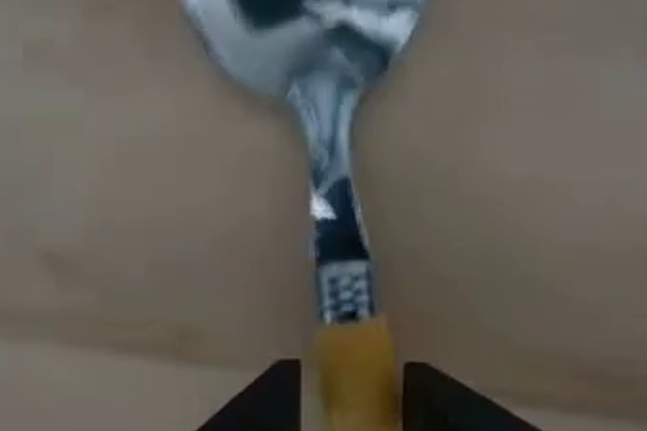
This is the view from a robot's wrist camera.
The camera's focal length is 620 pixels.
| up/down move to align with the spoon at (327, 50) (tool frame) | up 2.3 inches |
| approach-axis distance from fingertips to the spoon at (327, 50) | 0.5 inches |
